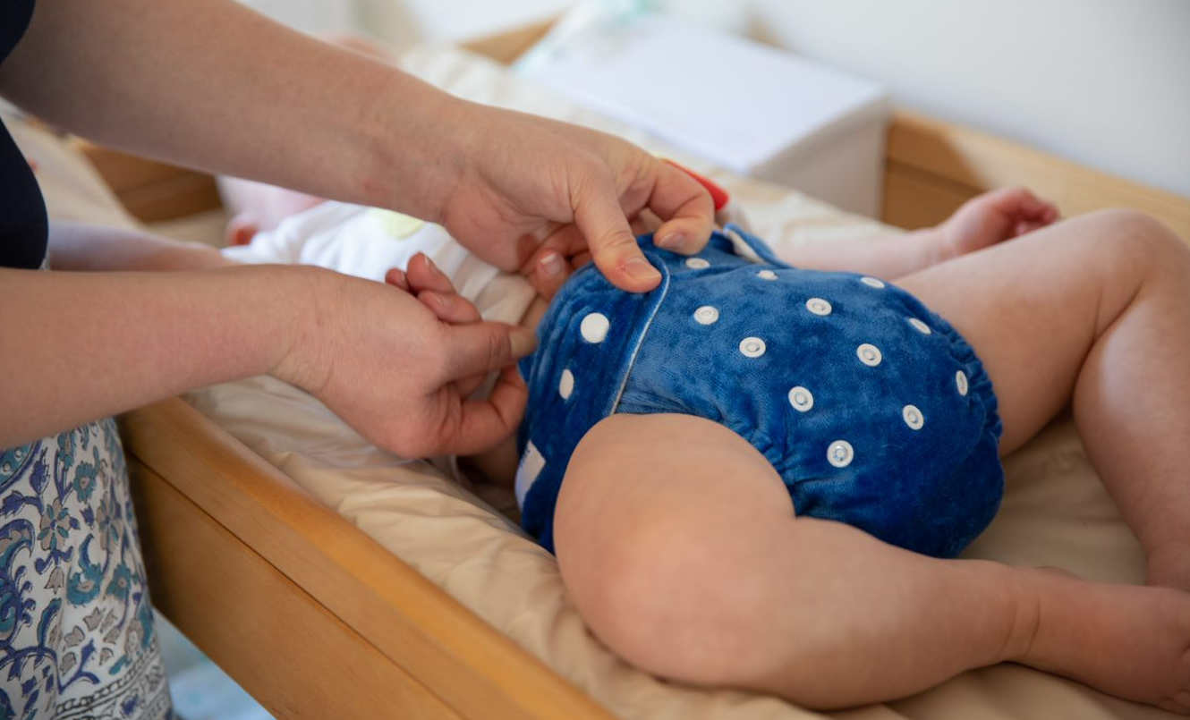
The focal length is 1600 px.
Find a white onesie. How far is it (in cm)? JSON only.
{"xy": [386, 251], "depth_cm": 82.7}
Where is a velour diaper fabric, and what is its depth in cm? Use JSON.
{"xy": [777, 389], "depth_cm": 67.2}
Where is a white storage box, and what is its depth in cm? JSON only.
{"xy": [727, 103], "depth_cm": 109.4}
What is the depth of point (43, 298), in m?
0.623
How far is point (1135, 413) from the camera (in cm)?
70.5
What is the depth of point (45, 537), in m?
0.668
